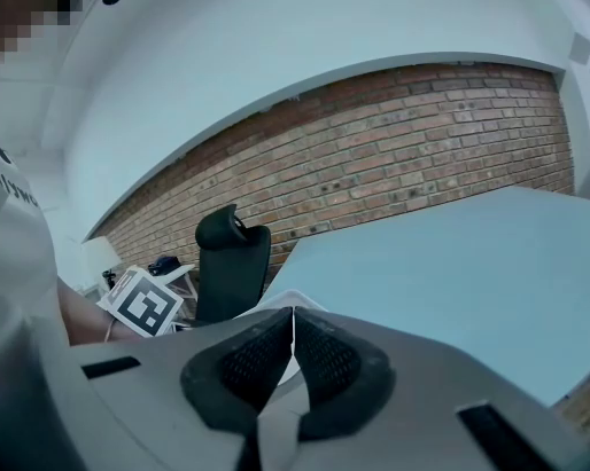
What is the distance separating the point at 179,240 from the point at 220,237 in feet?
2.323

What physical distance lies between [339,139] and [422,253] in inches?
24.14

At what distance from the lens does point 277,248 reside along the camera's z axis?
0.966 metres

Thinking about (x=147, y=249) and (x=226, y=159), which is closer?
(x=226, y=159)

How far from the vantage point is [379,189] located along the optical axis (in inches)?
29.45

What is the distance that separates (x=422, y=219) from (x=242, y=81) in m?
0.989

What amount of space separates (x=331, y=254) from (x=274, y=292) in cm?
23.6

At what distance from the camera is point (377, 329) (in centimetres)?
8.0

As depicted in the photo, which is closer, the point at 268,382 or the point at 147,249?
the point at 268,382

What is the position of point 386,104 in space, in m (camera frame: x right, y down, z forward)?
(0.425, -0.599, 0.618)

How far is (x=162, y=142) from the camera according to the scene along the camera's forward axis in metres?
0.790

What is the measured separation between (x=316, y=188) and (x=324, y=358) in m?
0.800

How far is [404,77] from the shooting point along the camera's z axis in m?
0.545

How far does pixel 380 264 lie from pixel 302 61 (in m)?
0.835

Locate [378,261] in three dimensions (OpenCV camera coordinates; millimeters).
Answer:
(223, 73, 440)

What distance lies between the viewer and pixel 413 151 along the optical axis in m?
0.655

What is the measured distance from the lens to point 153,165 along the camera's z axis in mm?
855

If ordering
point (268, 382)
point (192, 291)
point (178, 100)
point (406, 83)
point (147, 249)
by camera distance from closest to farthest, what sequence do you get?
point (268, 382), point (406, 83), point (178, 100), point (192, 291), point (147, 249)

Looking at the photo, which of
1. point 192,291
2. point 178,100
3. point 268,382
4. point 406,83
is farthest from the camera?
point 192,291

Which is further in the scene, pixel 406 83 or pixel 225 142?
pixel 225 142

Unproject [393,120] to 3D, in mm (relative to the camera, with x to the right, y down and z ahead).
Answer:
(455, -523, 636)

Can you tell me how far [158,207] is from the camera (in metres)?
1.118

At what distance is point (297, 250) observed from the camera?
29.36 inches
